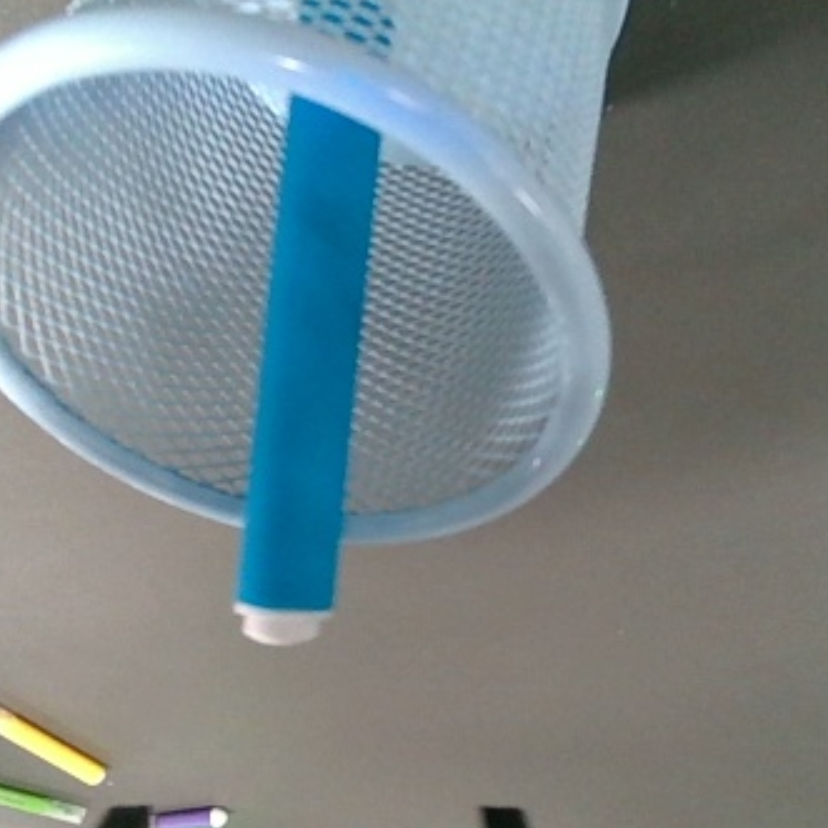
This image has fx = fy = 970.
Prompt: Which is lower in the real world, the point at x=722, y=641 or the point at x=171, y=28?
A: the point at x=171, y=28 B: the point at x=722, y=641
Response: B: the point at x=722, y=641

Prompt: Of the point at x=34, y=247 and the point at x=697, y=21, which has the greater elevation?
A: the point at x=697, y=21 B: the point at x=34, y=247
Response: B: the point at x=34, y=247

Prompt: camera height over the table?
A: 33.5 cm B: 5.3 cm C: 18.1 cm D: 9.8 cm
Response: C: 18.1 cm

